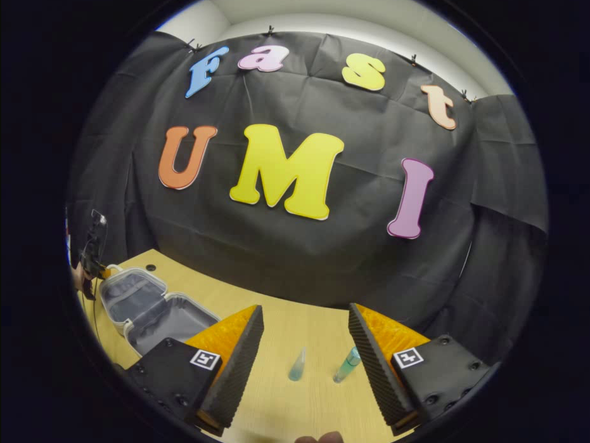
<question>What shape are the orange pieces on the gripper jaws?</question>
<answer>They're roughly triangular, like wedges.</answer>
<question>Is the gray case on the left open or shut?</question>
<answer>It's open, with its lid flipped back.</answer>
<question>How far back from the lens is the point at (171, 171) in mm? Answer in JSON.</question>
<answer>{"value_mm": 775}</answer>
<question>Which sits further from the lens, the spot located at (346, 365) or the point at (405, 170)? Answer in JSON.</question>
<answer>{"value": "point at (405, 170)"}</answer>
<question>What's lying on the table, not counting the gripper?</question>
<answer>a gray case, two small tubes</answer>
